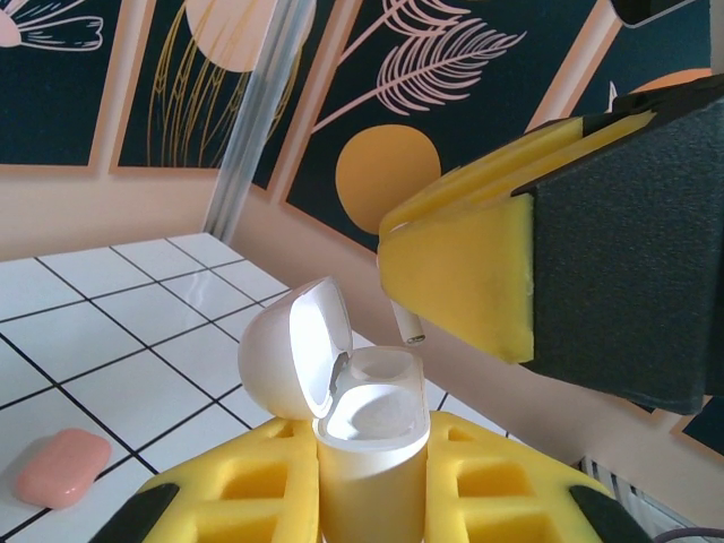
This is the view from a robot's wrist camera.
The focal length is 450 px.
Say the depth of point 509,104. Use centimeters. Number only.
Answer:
63.0
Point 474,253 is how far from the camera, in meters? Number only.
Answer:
0.087
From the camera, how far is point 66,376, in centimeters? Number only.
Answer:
40.8
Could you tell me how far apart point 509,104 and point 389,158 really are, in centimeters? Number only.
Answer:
19.2
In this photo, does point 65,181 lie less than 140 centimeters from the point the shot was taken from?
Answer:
Yes
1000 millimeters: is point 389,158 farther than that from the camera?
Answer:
No
